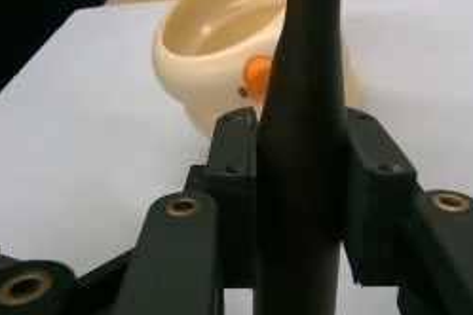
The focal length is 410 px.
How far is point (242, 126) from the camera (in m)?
0.101
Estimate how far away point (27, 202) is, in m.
0.348
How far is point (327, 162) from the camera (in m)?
0.088
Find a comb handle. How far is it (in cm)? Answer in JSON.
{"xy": [299, 160], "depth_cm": 8.7}
